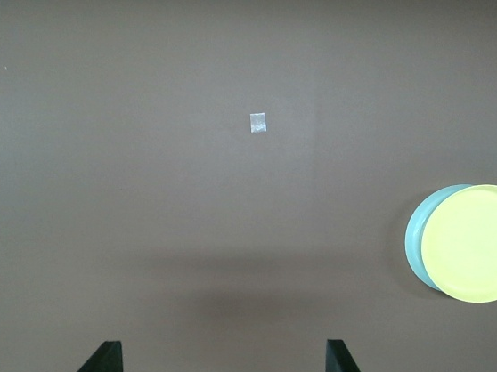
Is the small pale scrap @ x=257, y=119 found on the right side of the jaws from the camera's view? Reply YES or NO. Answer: YES.
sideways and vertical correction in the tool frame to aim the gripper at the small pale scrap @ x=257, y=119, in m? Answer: 0.028 metres to the right / 0.183 metres up.
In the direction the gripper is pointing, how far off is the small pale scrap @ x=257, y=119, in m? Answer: 0.402 metres.
